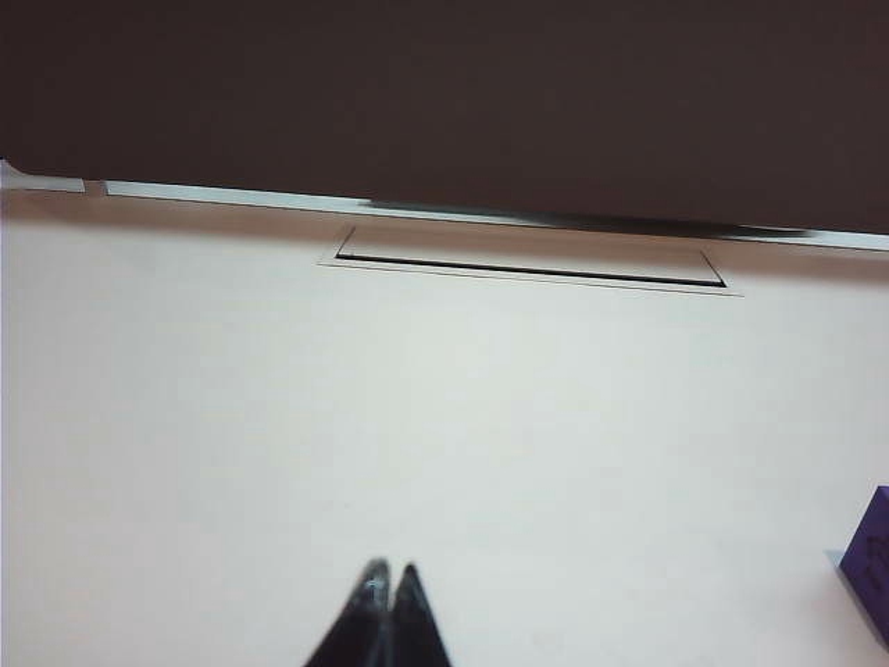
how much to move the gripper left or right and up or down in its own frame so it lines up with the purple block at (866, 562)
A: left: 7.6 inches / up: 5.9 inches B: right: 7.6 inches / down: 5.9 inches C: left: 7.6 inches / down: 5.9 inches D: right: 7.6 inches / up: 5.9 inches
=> B
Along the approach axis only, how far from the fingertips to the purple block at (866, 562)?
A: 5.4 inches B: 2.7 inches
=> A
